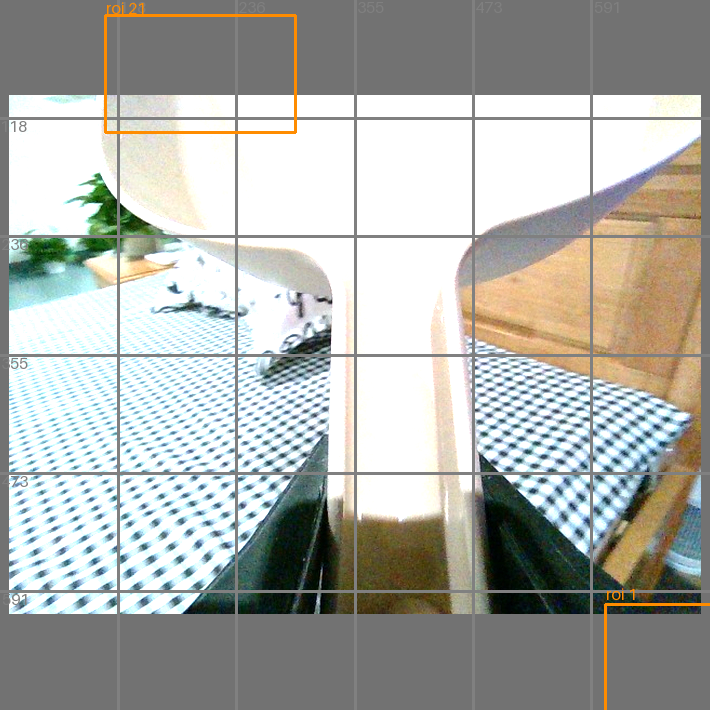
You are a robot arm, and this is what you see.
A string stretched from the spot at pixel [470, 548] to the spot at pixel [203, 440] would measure 58.9 cm.
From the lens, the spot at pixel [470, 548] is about 7.4 cm away.
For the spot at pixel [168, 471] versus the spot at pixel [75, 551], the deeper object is the spot at pixel [168, 471].
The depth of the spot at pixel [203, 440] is 60.8 cm.
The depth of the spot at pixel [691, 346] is 58.9 cm.
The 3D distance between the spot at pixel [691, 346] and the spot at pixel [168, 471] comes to 72.4 cm.
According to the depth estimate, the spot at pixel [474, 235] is 9.3 cm from the camera.
